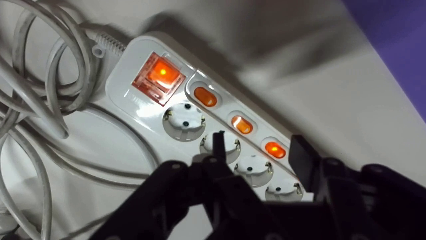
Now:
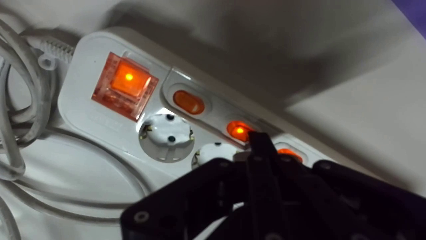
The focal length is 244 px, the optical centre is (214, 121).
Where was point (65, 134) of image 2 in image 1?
[97, 109]
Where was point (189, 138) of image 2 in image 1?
[201, 124]
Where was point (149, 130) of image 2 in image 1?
[170, 114]
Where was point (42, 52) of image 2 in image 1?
[96, 43]
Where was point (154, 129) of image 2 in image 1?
[173, 114]
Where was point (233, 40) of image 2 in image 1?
[245, 53]
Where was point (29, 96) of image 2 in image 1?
[76, 75]
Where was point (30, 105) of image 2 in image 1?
[74, 82]
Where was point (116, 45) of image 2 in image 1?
[158, 47]
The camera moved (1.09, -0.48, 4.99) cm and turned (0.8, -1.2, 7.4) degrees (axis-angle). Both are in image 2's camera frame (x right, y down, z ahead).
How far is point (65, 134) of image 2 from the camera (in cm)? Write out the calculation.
In image 1: (97, 109)
Lens distortion: small
With the camera's turn undone = (97, 109) rotated by (-0.8, 1.2, -7.4) degrees = (103, 127)
Disparity in x = 103 - 65 = 38 px
Pixels from centre = 103 - 214 = -111 px
Depth = (focal length × move right - pixels from centre × move ahead) / disparity = (244 × 1.09 - (-111) × 4.99) / 38 = (265.96 - (-553.89)) / 38 = 819.85 / 38 = 21.6 cm
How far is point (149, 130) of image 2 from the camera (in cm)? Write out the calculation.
In image 1: (170, 114)
Lens distortion: small
With the camera's turn undone = (170, 114) rotated by (-0.8, 1.2, -7.4) degrees = (175, 123)
Disparity in x = 175 - 149 = 26 px
Pixels from centre = 175 - 214 = -39 px
Depth = (focal length × move right - pixels from centre × move ahead) / disparity = (244 × 1.09 - (-39) × 4.99) / 26 = (265.96 - (-194.61)) / 26 = 460.57 / 26 = 17.7 cm
